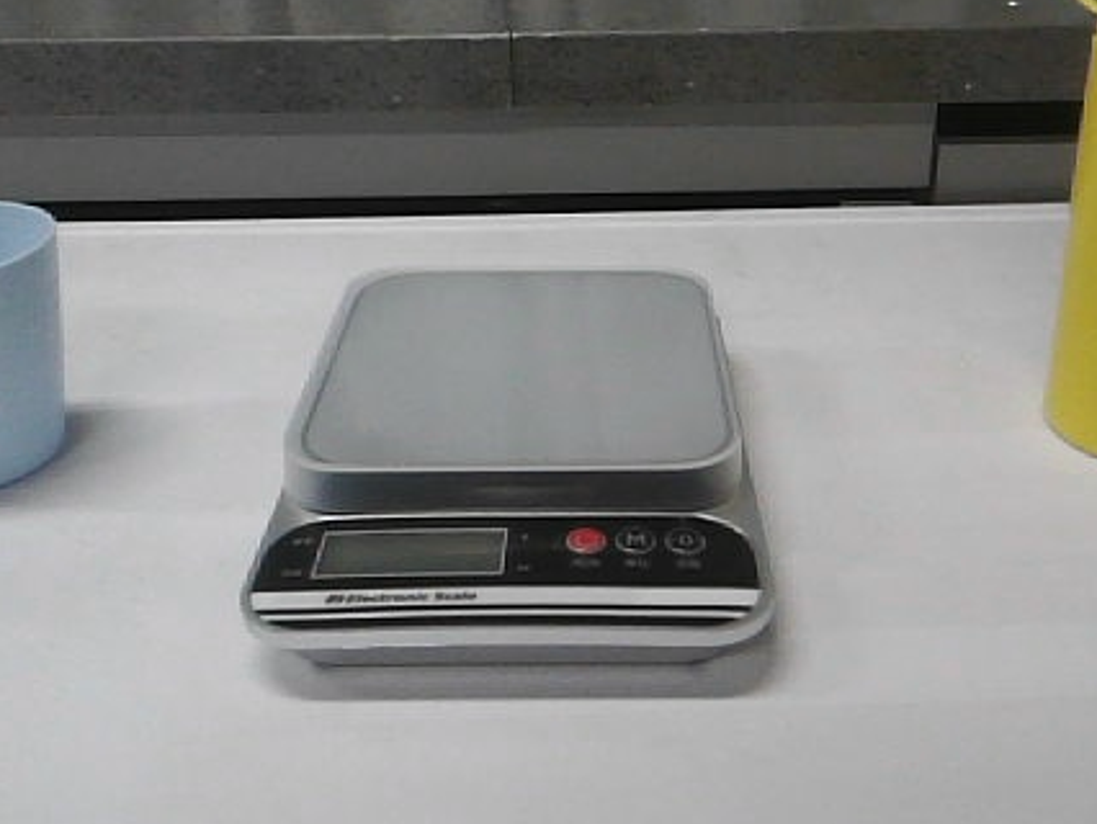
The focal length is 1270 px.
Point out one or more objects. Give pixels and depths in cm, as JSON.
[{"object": "silver digital kitchen scale", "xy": [485, 467], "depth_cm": 37.8}]
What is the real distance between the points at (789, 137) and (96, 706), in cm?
44.7
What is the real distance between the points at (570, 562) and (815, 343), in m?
0.201
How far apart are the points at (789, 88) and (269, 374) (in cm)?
29.4
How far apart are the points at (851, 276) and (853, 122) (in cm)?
11.1
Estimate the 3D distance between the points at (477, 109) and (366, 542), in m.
0.322
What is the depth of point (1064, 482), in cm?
42.9
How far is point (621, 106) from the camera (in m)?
0.650
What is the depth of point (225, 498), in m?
0.425
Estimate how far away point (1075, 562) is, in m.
0.388
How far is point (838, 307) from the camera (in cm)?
55.2
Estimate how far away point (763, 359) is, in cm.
51.1
